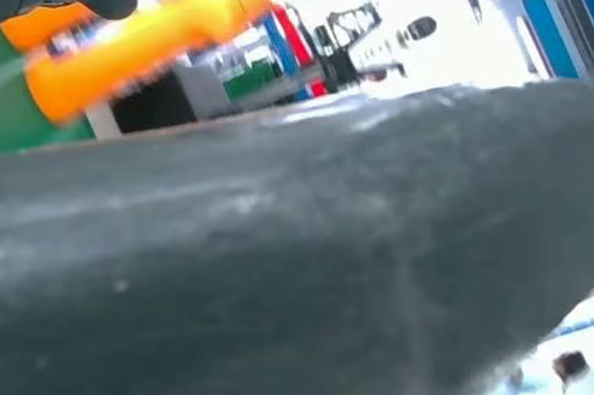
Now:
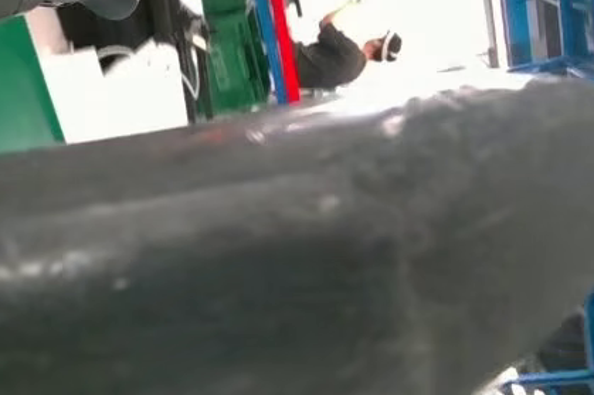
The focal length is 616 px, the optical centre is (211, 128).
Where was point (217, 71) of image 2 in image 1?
hidden
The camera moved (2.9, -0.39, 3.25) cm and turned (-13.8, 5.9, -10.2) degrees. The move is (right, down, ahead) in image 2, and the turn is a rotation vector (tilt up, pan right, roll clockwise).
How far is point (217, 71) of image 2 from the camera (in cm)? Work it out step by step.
In image 1: hidden, so can't triangulate
Depth by eye ≈ 252.8 cm
